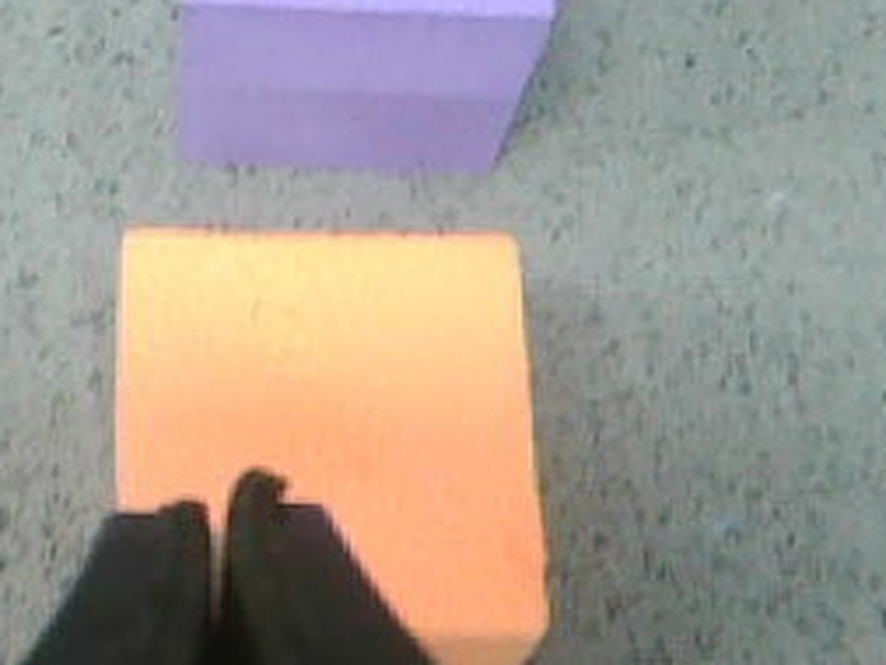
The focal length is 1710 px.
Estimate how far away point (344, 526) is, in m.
0.24
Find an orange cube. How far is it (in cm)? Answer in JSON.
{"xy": [355, 369], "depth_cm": 25.0}
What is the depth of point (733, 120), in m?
0.34
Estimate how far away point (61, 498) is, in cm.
30.3
